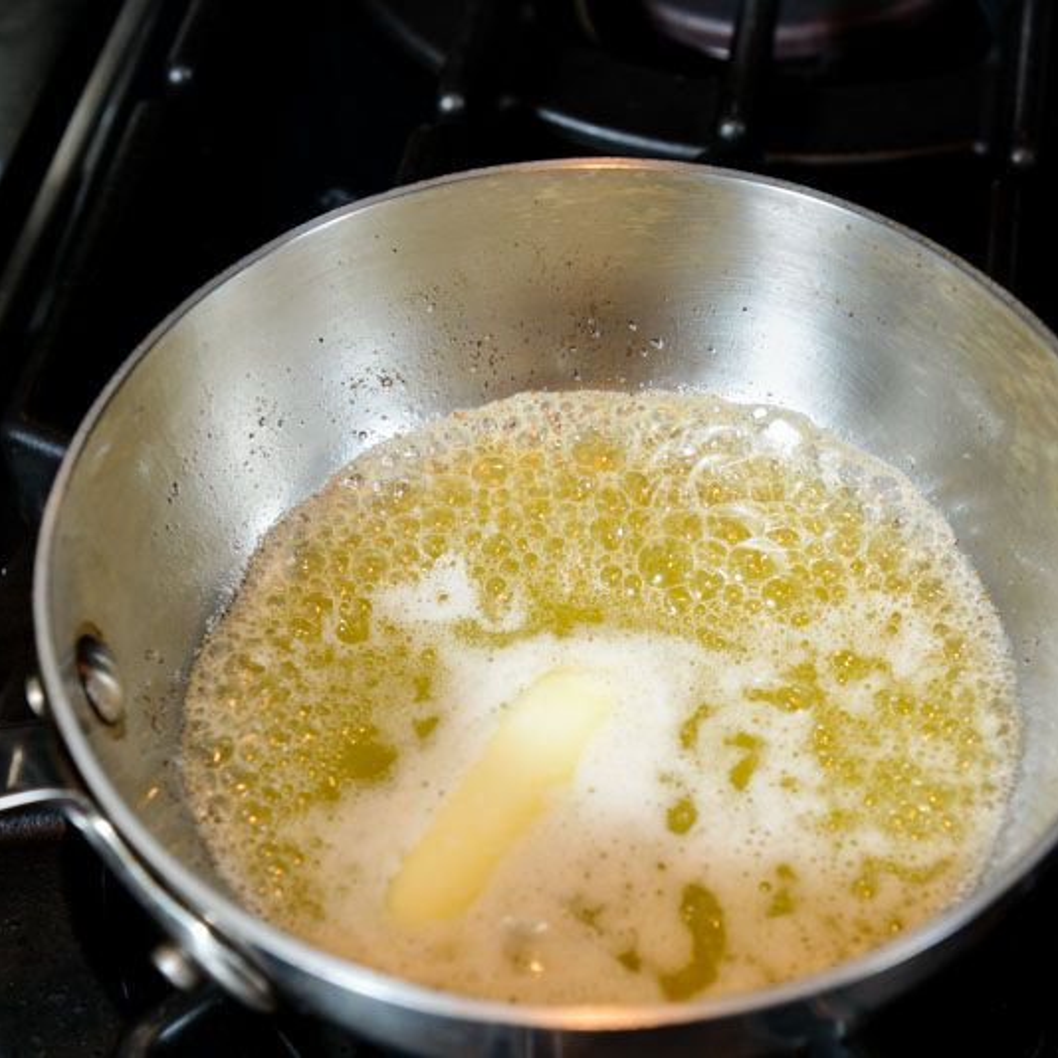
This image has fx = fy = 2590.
Measured in 3D, the distance from the pat of butter @ [500, 795] to the pan rim @ [581, 1015] is 11.0 centimetres.
Measured from the camera, the pan rim is 43.1 centimetres away.
From the lens, the pat of butter is about 53.7 centimetres away.
Seen from the camera, the surface at [714, 904] lies at a depth of 51.8 centimetres.
The Euclidean distance from the surface at [430, 795] to the surface at [714, 904] measures 6.4 centimetres.
